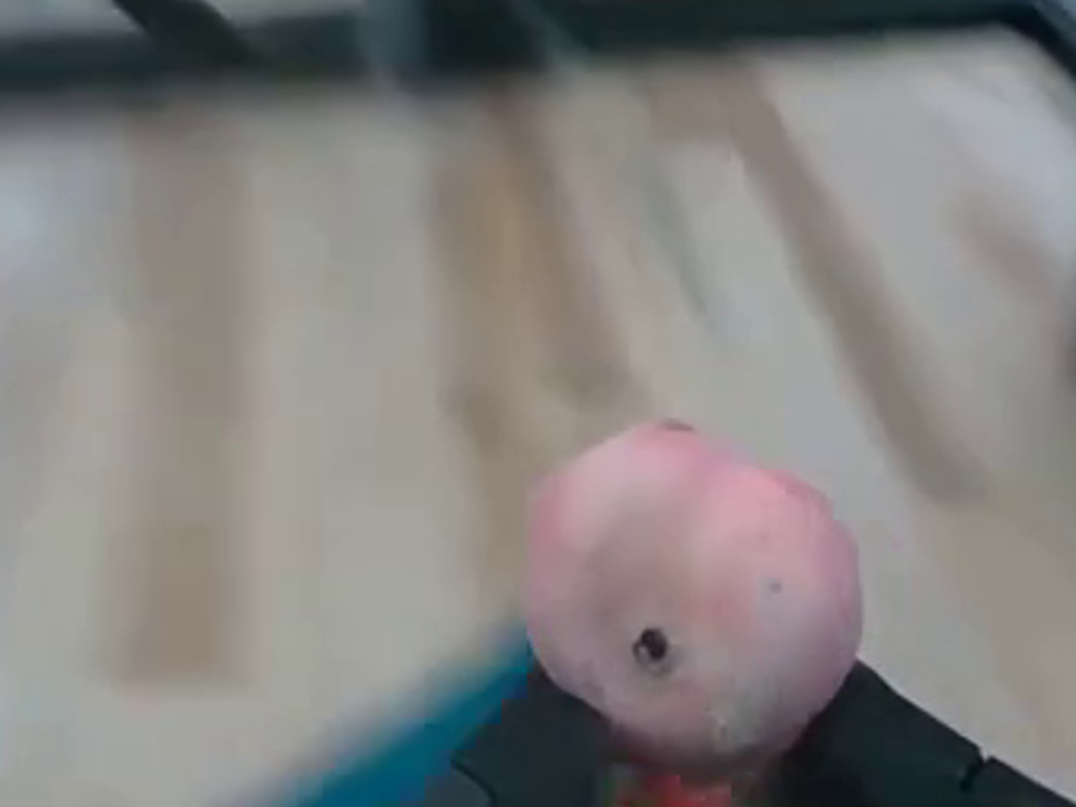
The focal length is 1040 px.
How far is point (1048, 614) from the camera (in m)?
0.389
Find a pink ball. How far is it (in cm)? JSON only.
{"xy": [694, 575], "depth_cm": 8.2}
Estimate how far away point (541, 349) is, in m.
0.519
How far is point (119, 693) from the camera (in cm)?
39.7
